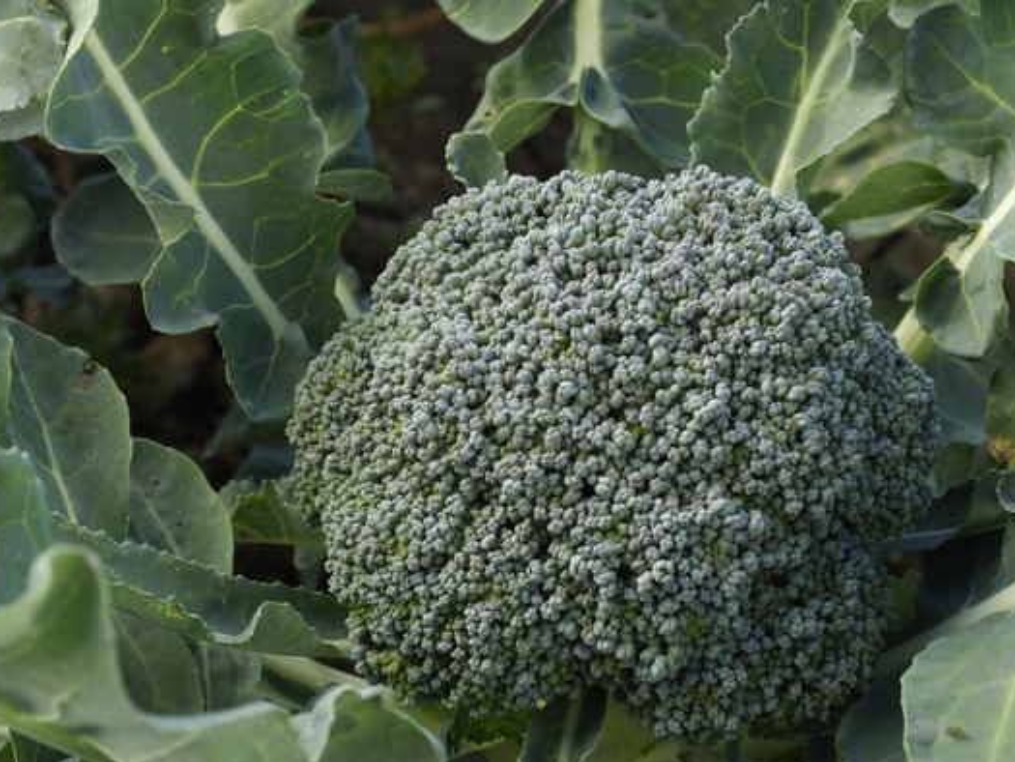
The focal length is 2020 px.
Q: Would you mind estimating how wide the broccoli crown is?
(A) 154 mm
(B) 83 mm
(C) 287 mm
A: A
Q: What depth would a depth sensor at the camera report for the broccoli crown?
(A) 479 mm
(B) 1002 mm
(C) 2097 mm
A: A
